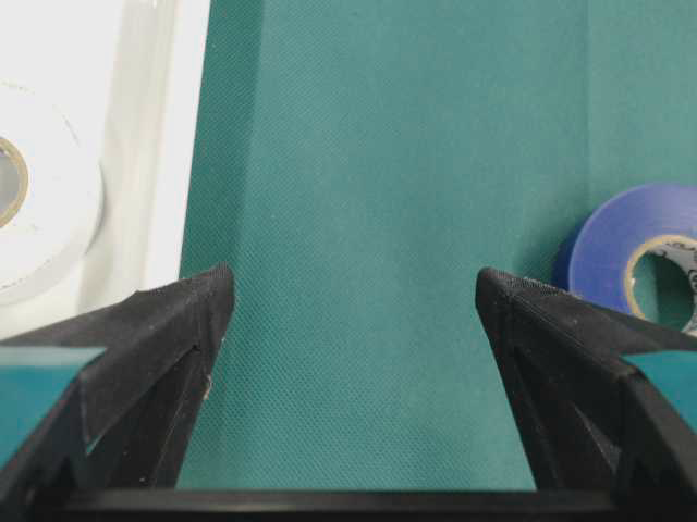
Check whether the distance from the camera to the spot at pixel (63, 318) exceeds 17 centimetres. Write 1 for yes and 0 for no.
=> 1
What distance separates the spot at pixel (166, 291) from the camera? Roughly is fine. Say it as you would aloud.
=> Fourteen centimetres
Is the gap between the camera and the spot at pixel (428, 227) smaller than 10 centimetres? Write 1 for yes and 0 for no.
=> 0
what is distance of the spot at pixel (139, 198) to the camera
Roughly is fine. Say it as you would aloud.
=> Twenty-four centimetres
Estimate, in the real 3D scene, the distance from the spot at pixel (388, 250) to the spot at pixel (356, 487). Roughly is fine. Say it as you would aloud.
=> Eight centimetres
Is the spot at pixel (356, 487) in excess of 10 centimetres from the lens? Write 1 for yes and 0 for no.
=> 1
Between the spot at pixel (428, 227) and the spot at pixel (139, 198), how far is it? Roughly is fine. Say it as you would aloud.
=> Ten centimetres
